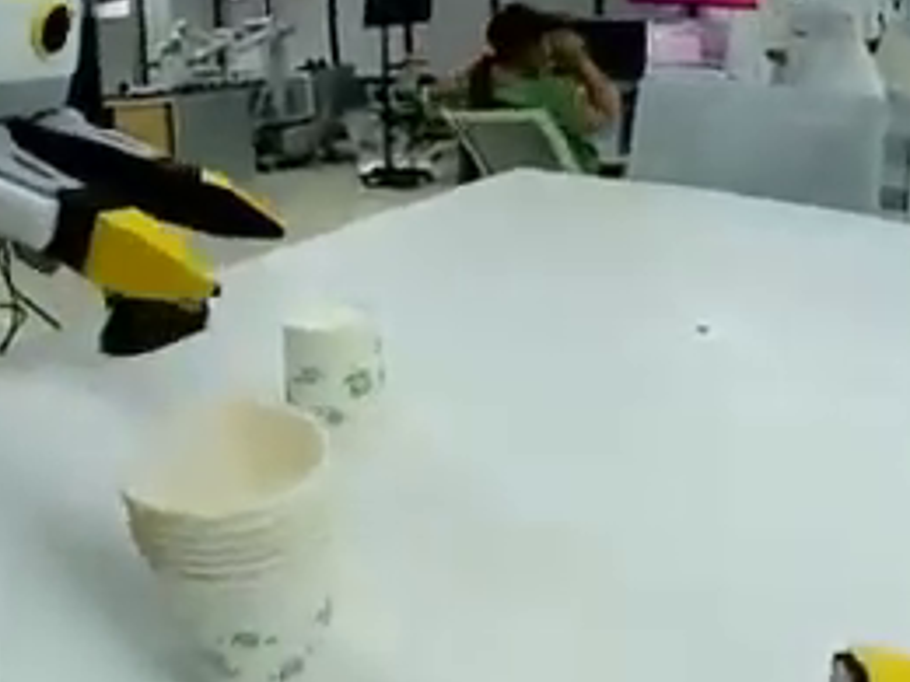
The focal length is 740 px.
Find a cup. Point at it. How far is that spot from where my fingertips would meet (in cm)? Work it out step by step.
Where the fingertips would meet: pixel (466, 600), depth: about 12.8 cm
Cup: pixel (337, 361), depth: about 41.4 cm
Forward = object depth - fingertip depth = 41.4 - 12.8 = 28.6 cm
Right of the fingertips: about -4.9 cm
Down from the fingertips: about -2.0 cm
Distance = sqrt(forward^2 + right^2 + down^2) = sqrt(28.6^2 + (-4.9)^2 + (-2.0)^2) = 29.1 cm
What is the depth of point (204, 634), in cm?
22.5
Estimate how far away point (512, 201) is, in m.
1.088
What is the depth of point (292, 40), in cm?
554.2
